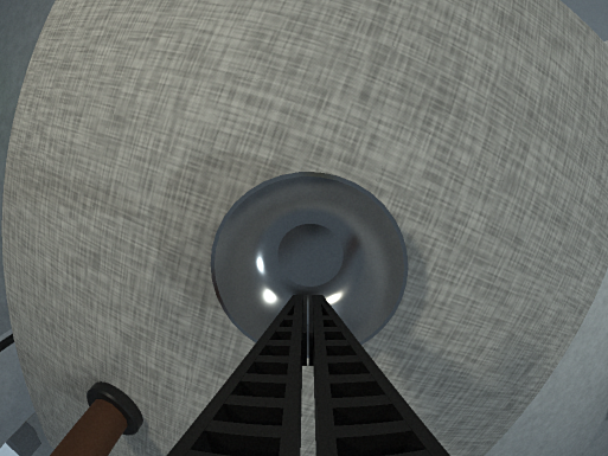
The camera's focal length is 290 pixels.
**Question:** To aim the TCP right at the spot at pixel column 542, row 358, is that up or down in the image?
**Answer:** down

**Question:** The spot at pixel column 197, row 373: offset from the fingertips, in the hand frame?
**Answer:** 12.2 centimetres left, 14.3 centimetres down, 11.7 centimetres forward

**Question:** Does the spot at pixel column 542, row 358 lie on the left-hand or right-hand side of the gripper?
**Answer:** right

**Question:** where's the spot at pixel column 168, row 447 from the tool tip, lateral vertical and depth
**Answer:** 20.8 centimetres left, 30.8 centimetres down, 12.1 centimetres forward

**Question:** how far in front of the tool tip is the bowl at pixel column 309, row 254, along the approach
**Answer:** 10.7 centimetres

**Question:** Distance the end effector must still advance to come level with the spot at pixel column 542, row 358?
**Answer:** 10.0 centimetres

